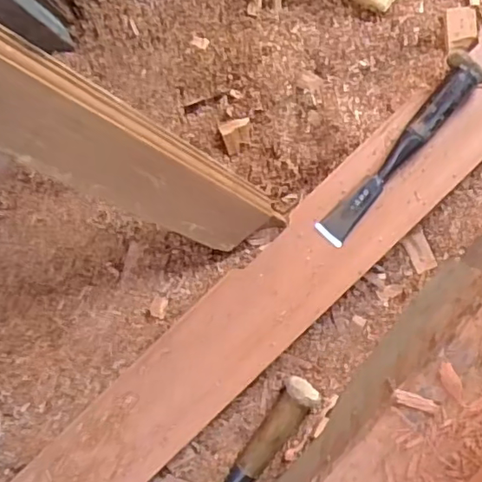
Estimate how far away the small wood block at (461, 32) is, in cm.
66.9
